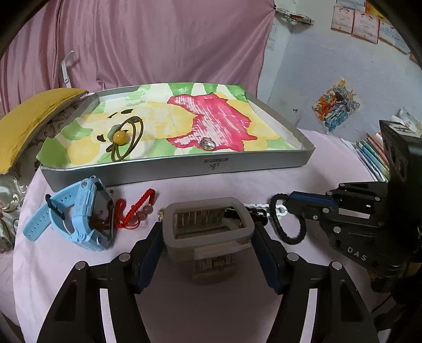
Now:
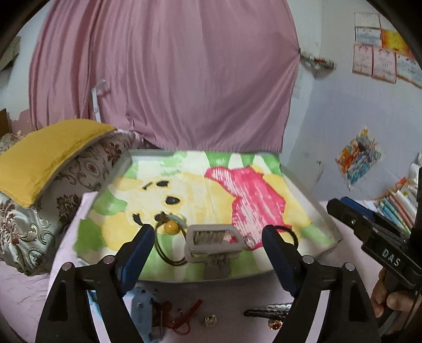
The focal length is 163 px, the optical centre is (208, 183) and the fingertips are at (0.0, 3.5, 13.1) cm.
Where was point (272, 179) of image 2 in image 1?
[237, 103]
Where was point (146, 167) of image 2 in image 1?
[112, 103]
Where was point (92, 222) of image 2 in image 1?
[59, 143]
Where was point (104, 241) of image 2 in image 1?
[68, 158]
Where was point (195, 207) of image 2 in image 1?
[155, 122]
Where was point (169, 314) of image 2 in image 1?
[123, 213]
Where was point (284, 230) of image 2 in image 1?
[249, 139]
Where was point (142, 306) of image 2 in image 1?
[84, 186]
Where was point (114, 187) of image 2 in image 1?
[81, 120]
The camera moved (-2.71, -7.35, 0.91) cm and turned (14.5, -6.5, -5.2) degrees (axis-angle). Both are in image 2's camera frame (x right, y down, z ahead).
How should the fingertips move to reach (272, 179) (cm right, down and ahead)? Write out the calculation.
In image 1: (237, 103)
Lens distortion: too large to triangulate
Depth ≈ 34.0 cm
Right of the camera ≈ 14.1 cm
Down from the camera ≈ -1.0 cm
Offset = (right, down, depth) − fingertips = (14.1, -1.0, 34.0) − (0.0, 3.5, 13.1) = (14.1, -4.5, 20.9) cm
Between the fingers? no
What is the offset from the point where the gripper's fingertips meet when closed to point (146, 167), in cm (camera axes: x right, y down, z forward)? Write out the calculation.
In image 1: (112, 103)
Lens distortion: too large to triangulate
Depth ≈ 29.9 cm
Right of the camera ≈ -12.1 cm
Down from the camera ≈ -3.1 cm
Offset = (right, down, depth) − fingertips = (-12.1, -3.1, 29.9) − (0.0, 3.5, 13.1) = (-12.1, -6.6, 16.8) cm
Between the fingers? no
